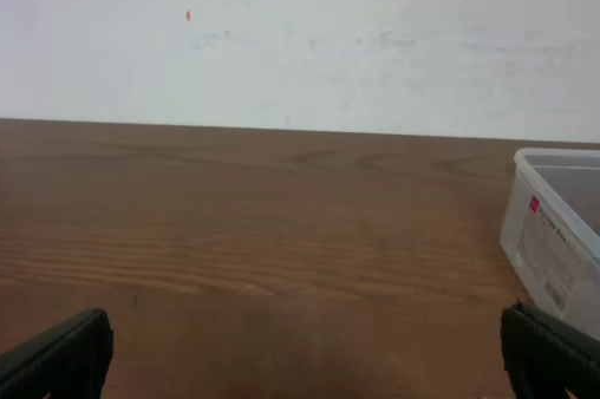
The lateral offset of the box seen at (x=585, y=287) from the gripper fingertips is 18 centimeters to the right.
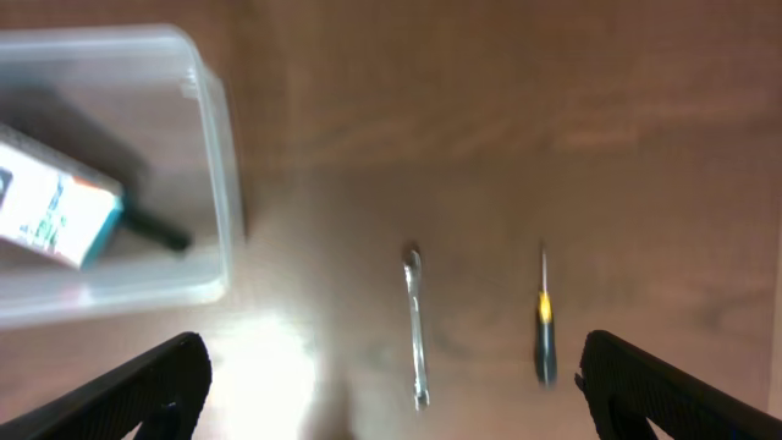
The lateral offset of the screwdriver seen at (x=544, y=315) from the gripper fingertips is 16 centimeters to the right.
